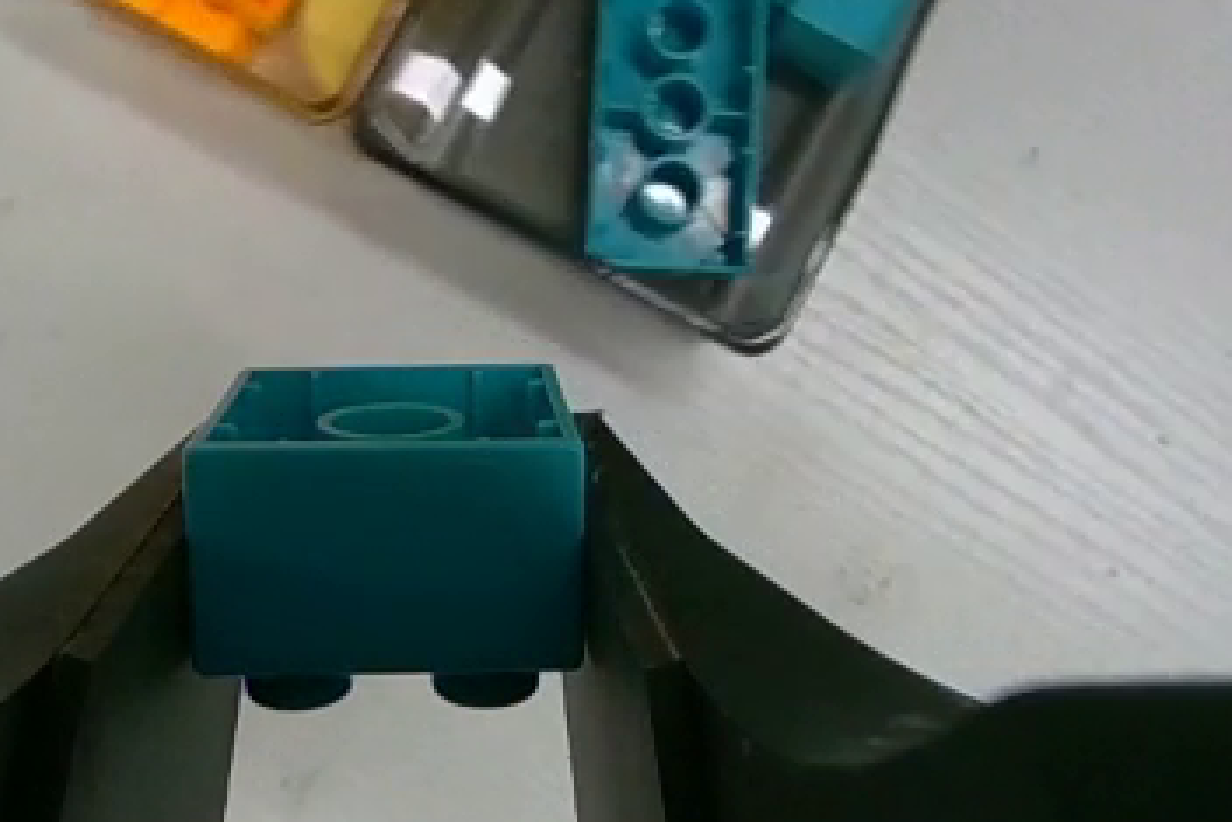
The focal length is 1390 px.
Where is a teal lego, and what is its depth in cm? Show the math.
Pixel: (383, 519)
Edges: (187, 535), (582, 535)
Span in pixels = 582 - 187 = 395 px
True span ≈ 3.1 cm
Distance = focal length · true span / span in pixels = 1390 · 3.1 / 395 = 10.9 cm
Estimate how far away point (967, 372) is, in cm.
28.3
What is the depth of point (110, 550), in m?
0.104
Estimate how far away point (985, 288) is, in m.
0.284
